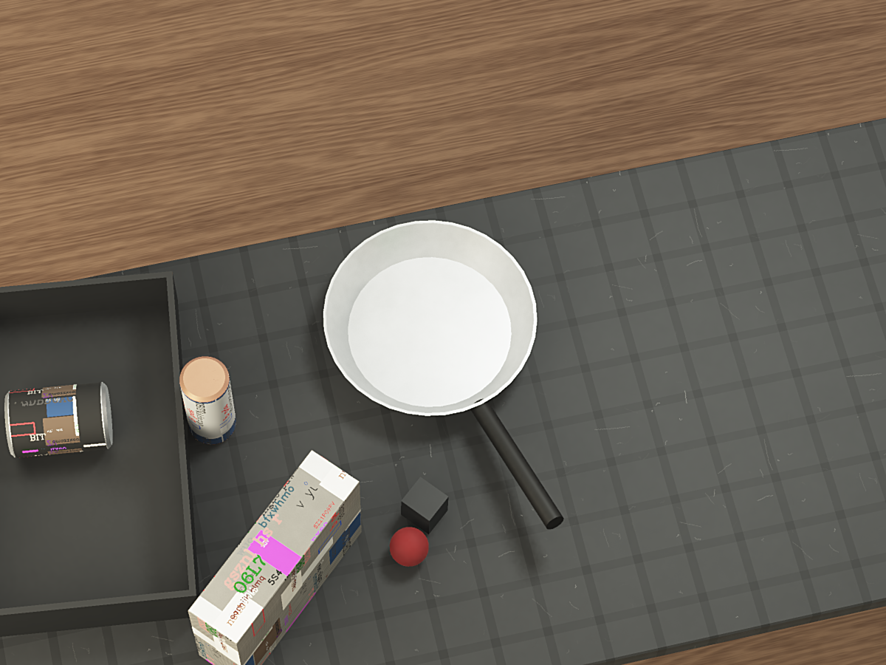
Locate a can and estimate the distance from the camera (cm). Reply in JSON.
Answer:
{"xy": [208, 400], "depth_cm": 264.2}

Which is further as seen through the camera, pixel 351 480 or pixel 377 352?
pixel 377 352

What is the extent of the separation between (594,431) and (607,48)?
116.4cm

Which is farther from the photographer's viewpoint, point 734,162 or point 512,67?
point 512,67

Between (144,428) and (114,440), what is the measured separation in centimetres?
3.6

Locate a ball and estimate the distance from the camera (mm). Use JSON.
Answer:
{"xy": [409, 547], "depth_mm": 2674}

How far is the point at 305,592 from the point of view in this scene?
2.648m

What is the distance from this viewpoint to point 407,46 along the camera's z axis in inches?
149.40

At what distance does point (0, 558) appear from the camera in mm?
2701

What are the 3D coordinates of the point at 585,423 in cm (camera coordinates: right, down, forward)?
(16.1, 10.2, 278.0)

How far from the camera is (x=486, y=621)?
8.811ft

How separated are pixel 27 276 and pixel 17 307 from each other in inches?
33.42

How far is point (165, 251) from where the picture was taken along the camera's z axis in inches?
143.62

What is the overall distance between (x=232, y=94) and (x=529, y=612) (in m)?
1.323

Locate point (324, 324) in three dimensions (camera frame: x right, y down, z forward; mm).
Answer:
(-133, -10, 2774)

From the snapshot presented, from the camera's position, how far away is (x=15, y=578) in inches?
106.00

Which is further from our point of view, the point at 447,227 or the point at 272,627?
the point at 447,227

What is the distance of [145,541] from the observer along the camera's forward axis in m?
2.712

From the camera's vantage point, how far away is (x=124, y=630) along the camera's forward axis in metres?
2.674
